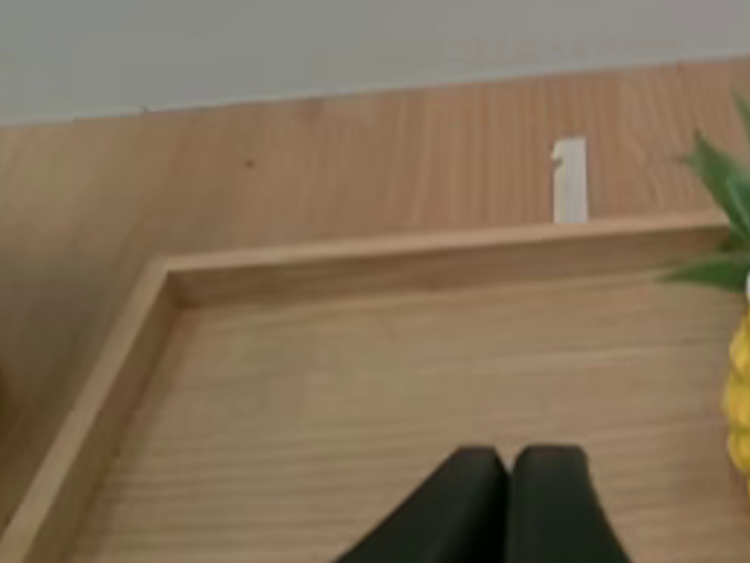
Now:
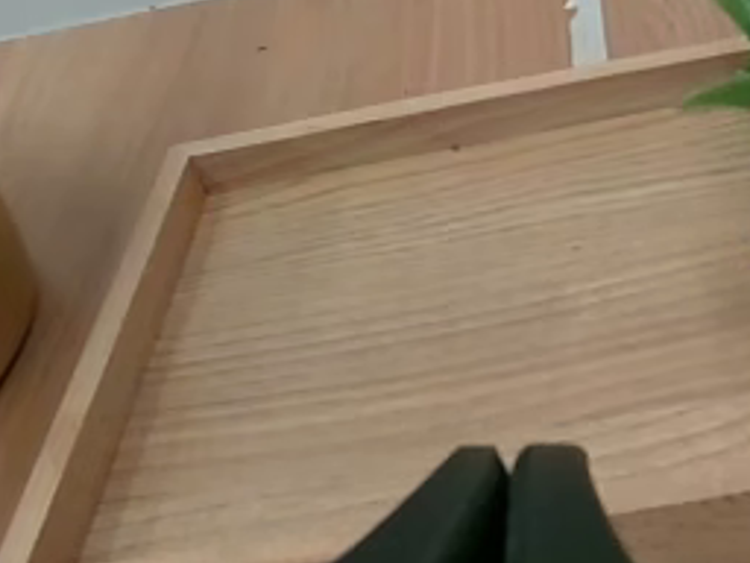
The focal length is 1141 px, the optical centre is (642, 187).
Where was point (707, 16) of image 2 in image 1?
[688, 185]
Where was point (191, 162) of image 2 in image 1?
[171, 277]
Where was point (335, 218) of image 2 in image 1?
[307, 348]
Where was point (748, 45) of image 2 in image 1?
[726, 222]
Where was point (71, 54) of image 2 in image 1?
[58, 148]
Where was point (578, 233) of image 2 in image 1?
[546, 389]
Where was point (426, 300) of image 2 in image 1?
[390, 443]
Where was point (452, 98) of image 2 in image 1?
[435, 241]
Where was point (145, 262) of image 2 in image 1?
[114, 376]
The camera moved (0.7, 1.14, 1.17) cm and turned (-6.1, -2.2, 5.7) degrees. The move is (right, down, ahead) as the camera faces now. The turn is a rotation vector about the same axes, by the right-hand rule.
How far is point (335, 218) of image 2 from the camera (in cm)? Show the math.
Match in image 1: (307, 348)
Lens distortion: small
Without the rotation = (307, 348) rotated by (6.1, 2.2, -5.7) degrees = (369, 254)
Parallax in y = 254 - 218 = 36 px
Pixels from centre = 254 - 187 = 67 px
Depth = (focal length * move down - pixels from centre * move ahead) / parallax = (1141 * 1.14 - 67 * 1.17) / 36 = (1300.74 - 78.39) / 36 = 1222.35 / 36 = 34.0 cm
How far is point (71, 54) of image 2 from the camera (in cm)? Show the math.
Match in image 1: (58, 148)
Lens distortion: small
Without the rotation = (58, 148) rotated by (6.1, 2.2, -5.7) degrees = (102, 83)
Parallax in x = 102 - 71 = 31 px
Pixels from centre = 102 - 642 = -540 px
Depth = (focal length * move right - pixels from centre * move ahead) / parallax = (1141 * 0.7 - (-540) * 1.17) / 31 = (798.7 - (-631.8)) / 31 = 1430.5 / 31 = 46.1 cm
